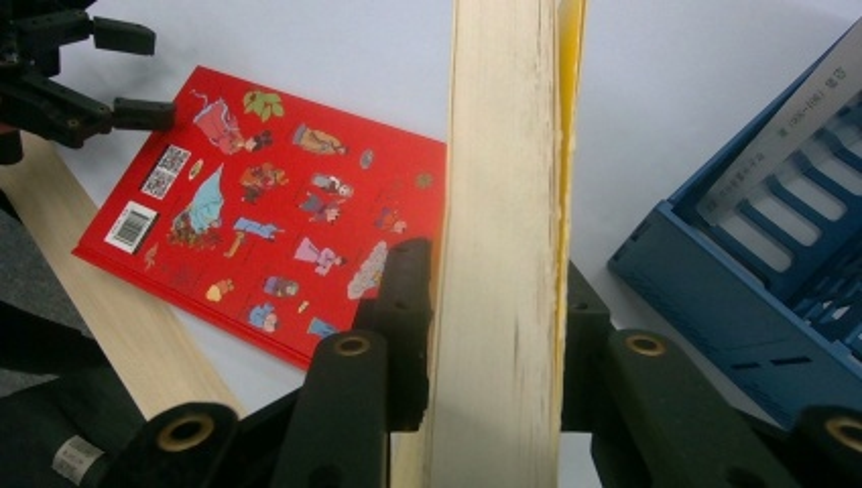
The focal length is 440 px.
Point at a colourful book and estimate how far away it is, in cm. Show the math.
Position in the image: (267, 198)
Edge pixels: (216, 325), (325, 106)
Apparent size = √((325 − 216)² + (325 − 106)²) = 245 px
True size ≈ 17.1 cm
Depth = focal length × true size ÷ apparent size = 440 × 17.1 ÷ 245 = 30.7 cm
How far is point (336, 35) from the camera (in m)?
0.361
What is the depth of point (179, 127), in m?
0.340
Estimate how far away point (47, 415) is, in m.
0.395
